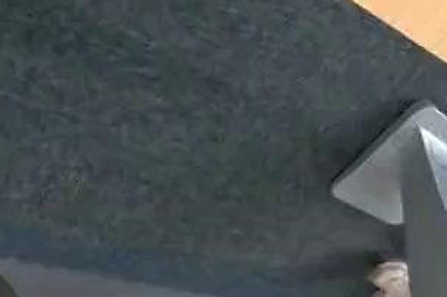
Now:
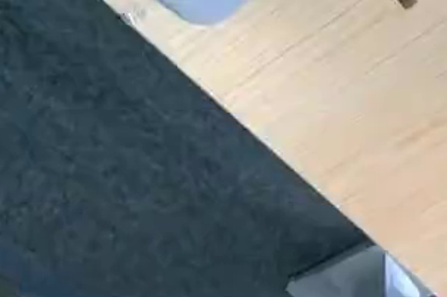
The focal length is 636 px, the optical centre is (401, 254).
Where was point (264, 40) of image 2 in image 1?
out of view
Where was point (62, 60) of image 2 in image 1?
[27, 12]
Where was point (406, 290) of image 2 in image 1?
out of view
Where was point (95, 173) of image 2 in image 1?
[106, 126]
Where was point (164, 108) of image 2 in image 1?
[148, 35]
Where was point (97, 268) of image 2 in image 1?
[143, 225]
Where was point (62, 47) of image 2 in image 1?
out of view
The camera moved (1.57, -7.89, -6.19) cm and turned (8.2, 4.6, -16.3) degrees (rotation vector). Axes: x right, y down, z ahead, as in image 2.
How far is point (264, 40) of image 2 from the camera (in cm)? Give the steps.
Match in image 1: out of view, so can't triangulate
Depth ~ 33.9 cm
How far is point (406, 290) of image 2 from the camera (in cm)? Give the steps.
Match in image 1: out of view, so can't triangulate
Depth ~ 173.8 cm
